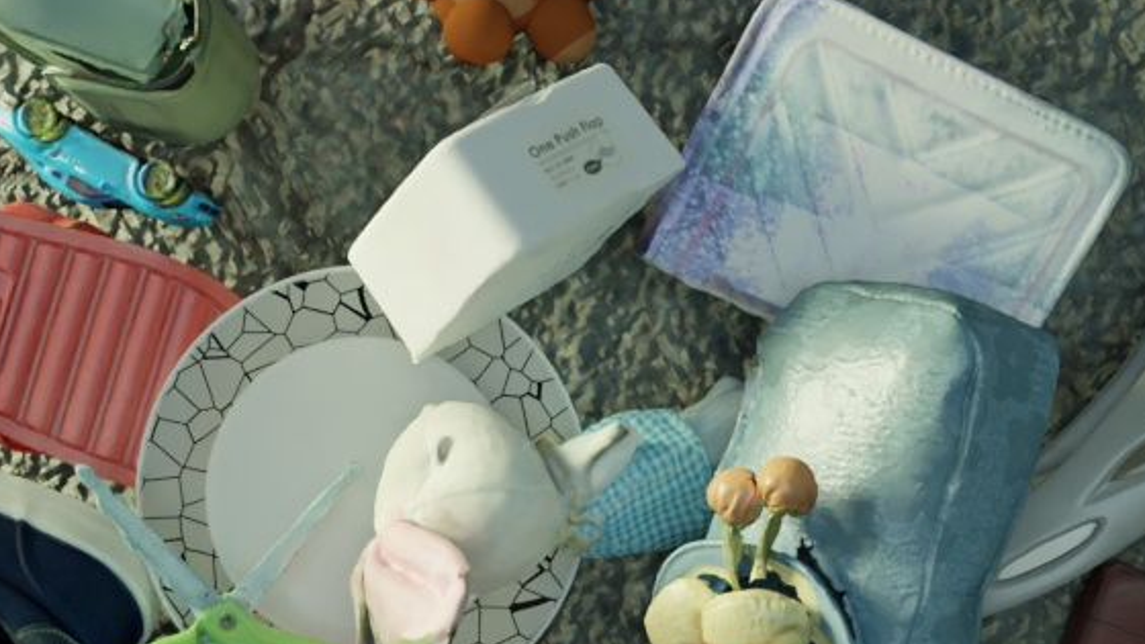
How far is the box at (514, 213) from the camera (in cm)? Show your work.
Opposite edges: (370, 298), (648, 114)
Real size ≈ 13.1 cm
Apparent size = √((648 - 370)² + (298 - 114)²) = 333 px
Focal length ≈ 1880 px
Depth = focal length × real size / apparent size = 1880 × 13.1 / 333 = 74.0 cm
